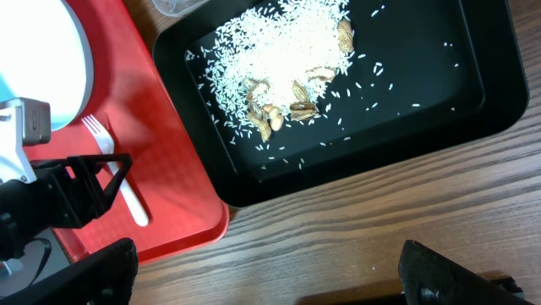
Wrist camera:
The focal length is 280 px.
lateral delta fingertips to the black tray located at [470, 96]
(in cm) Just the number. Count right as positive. 17.2
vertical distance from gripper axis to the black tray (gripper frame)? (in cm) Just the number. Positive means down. -1.8
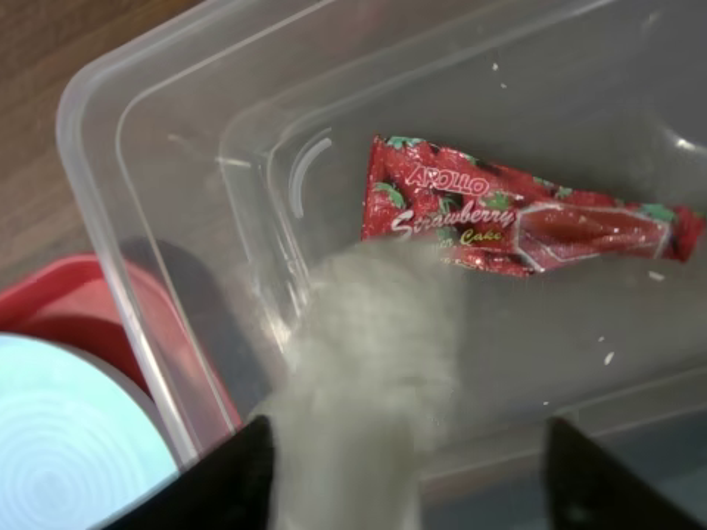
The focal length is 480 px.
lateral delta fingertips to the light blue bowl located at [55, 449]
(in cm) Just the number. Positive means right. -18.9
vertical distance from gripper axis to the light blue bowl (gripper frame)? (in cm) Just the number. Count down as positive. 12.3
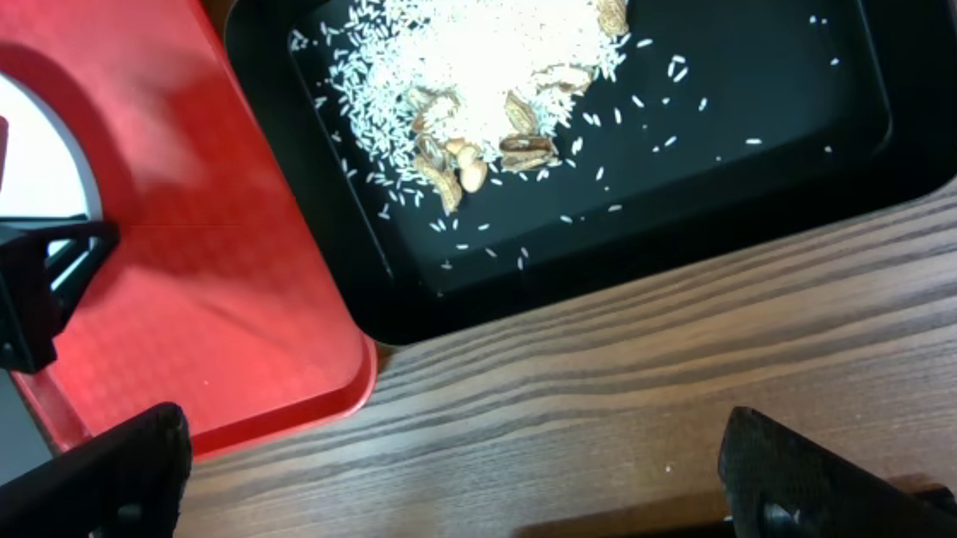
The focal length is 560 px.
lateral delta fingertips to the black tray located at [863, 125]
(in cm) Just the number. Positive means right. 17.3
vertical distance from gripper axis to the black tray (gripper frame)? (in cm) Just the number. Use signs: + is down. -1.4
